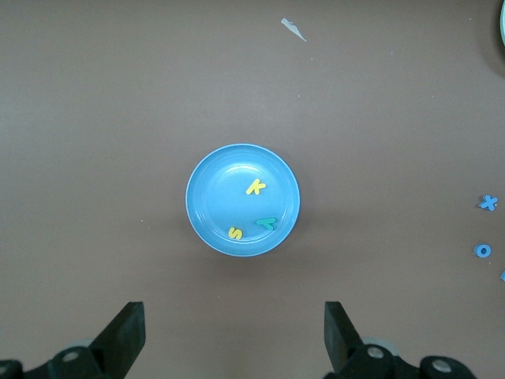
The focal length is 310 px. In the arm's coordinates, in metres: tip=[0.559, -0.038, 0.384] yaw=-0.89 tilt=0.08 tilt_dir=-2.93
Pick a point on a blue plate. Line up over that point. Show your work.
Blue plate: at (242, 193)
Going straight down, the gripper lands at: (256, 194)
Offset right in the image: about -0.025 m
Offset up in the image: about 0.001 m
Image right, in the arm's axes = (cos(yaw), sin(yaw)) = (cos(-0.89), sin(-0.89)) = (0.629, -0.777)
Image up, in the arm's axes = (-sin(yaw), cos(yaw)) = (0.777, 0.629)
Move = offset right * image right + offset up * image up = -0.025 * (0.629, -0.777) + 0.001 * (0.777, 0.629) = (-0.015, 0.020) m
Target = tip + move = (0.559, -0.038) + (-0.015, 0.020) = (0.544, -0.018) m
Distance to move = sqrt((-0.015)^2 + 0.020^2) = 0.025 m
Lined up before moving (within 0.02 m)? 0.025 >= 0.02, so no
